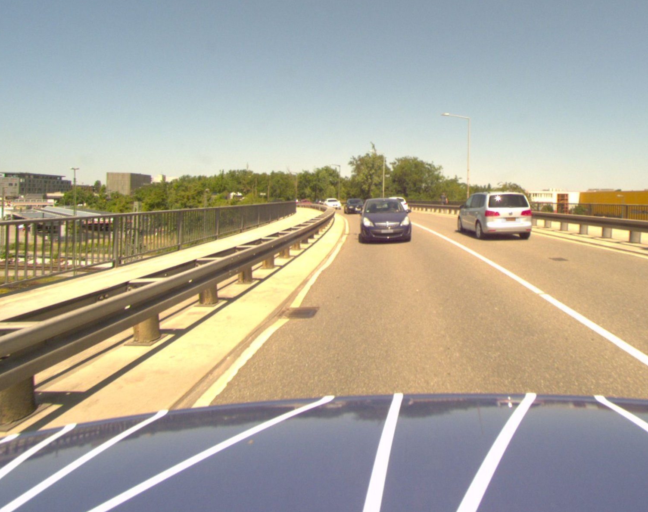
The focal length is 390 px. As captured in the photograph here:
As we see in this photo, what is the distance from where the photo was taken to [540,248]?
35.9 ft

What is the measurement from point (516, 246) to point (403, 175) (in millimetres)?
51278

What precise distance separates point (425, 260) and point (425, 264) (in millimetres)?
639

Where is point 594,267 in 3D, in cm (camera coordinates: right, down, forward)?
(598, 33, 787)

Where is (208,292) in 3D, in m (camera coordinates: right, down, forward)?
(-1.27, 0.39, 5.00)

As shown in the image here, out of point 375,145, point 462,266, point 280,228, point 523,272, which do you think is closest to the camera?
point 523,272

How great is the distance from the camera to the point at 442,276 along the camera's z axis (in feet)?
25.9

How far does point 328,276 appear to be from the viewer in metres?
8.36

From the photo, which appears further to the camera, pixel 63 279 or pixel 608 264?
pixel 608 264

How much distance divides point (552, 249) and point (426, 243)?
13.3 feet

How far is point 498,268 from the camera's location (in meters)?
8.30

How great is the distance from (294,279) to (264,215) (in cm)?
1068

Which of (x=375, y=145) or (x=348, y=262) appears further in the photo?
(x=375, y=145)

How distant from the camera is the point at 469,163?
32377 millimetres

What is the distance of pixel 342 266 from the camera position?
9713mm

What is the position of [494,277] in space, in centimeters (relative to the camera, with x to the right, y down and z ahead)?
(341, 47, 745)

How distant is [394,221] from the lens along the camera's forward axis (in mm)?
13178

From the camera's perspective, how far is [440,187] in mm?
60272

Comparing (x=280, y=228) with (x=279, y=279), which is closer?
(x=279, y=279)

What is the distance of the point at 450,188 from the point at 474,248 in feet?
172

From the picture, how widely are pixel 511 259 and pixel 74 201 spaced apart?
170 feet

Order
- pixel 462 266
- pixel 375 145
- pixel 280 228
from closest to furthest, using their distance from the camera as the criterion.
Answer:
pixel 462 266 < pixel 280 228 < pixel 375 145

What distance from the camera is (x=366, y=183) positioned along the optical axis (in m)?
67.8
